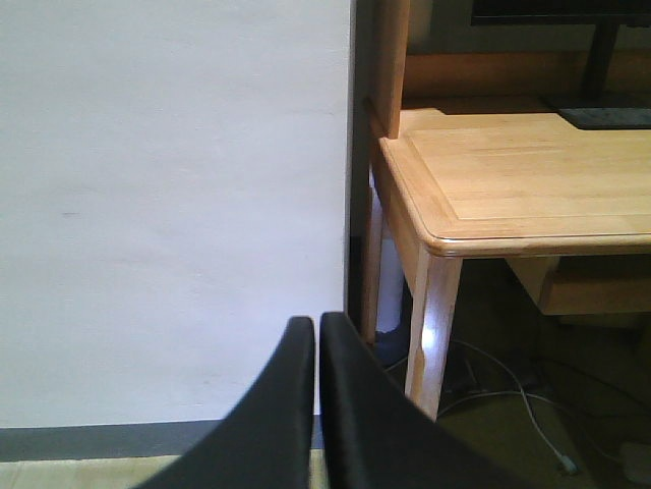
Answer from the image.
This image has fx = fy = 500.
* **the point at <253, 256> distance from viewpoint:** 89 cm
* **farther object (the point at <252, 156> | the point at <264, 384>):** the point at <252, 156>
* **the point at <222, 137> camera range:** 77 cm
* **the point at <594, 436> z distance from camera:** 120 cm
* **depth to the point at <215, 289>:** 92 cm
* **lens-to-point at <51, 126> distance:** 75 cm
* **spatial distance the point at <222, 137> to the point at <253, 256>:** 22 cm
